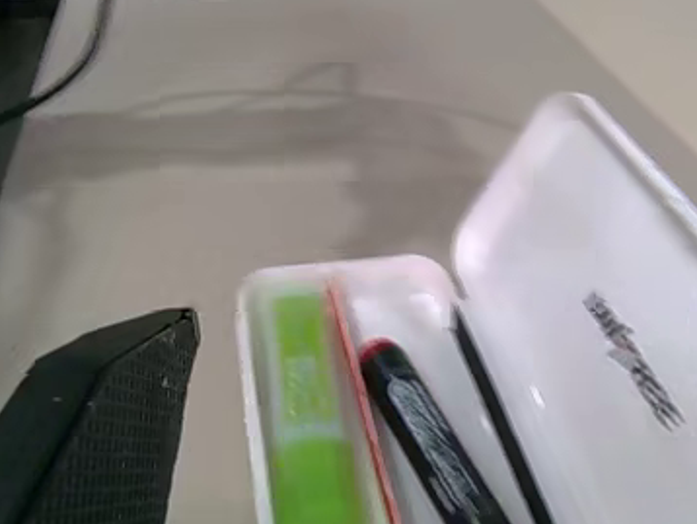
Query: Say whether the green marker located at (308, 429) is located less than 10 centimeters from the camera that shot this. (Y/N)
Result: N.
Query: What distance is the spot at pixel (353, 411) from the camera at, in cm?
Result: 28 centimeters.
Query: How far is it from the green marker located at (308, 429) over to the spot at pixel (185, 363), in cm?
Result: 18 centimeters.
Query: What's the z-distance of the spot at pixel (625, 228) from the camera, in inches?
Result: 9 inches.
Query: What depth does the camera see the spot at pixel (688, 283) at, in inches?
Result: 8 inches.
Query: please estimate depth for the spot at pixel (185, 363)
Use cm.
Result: 10 centimeters.
